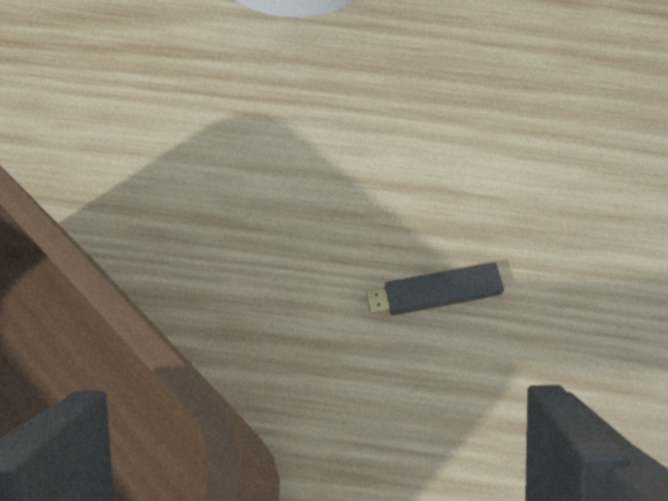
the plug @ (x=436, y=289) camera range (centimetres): 20
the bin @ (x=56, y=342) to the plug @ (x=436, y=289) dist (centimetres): 13
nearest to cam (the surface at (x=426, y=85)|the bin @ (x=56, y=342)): bin @ (x=56, y=342)
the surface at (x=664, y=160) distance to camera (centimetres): 23
